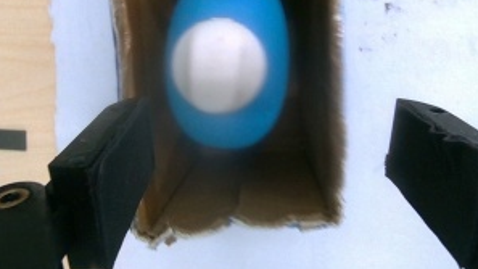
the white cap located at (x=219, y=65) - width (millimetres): 32
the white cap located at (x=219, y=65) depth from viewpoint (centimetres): 11.7
